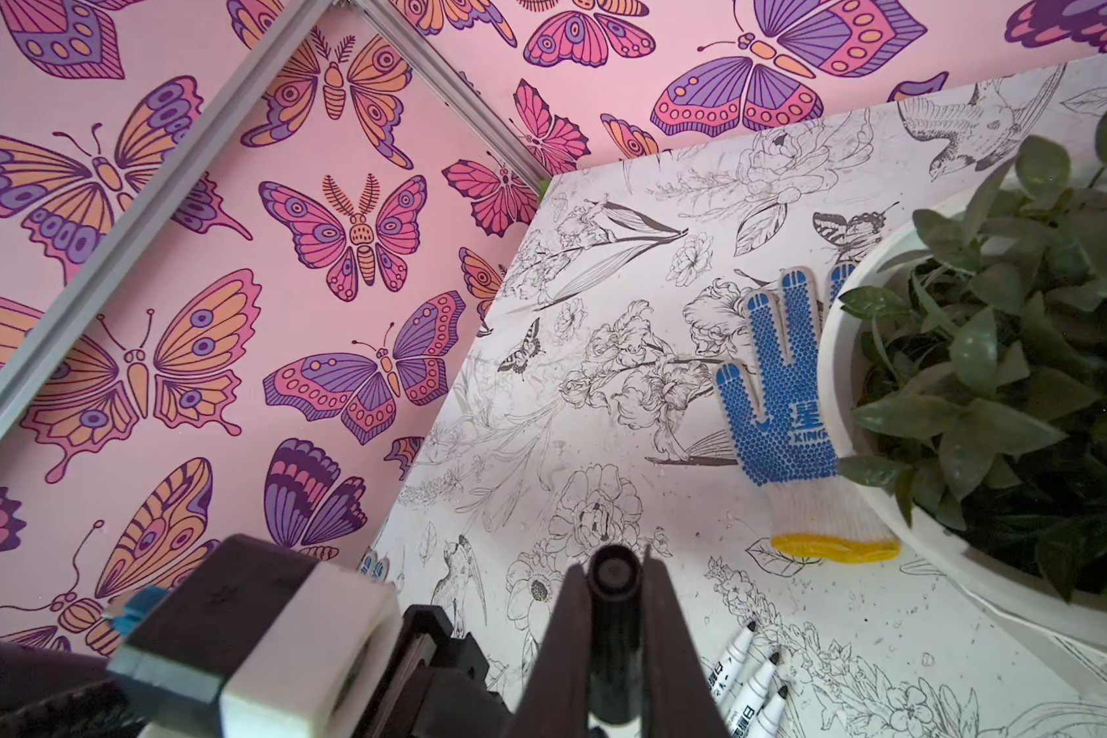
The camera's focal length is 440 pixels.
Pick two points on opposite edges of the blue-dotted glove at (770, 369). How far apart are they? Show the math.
Real span ≈ 16.1 cm
Edge pixels: (761, 290), (783, 481)
Span in the image = √((783 − 761)² + (481 − 290)²) = 192 px
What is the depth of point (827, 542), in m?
0.28
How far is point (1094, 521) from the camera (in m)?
0.14
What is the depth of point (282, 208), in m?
0.58
